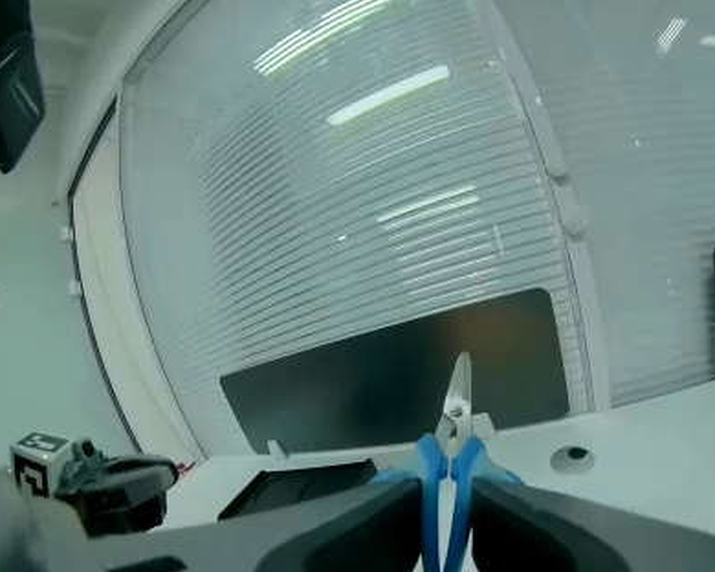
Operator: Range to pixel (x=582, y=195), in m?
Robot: 0.348 m.
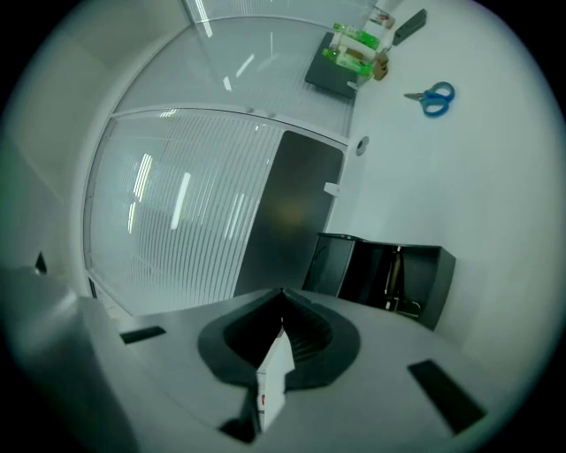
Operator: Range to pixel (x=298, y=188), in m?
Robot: 0.442 m.
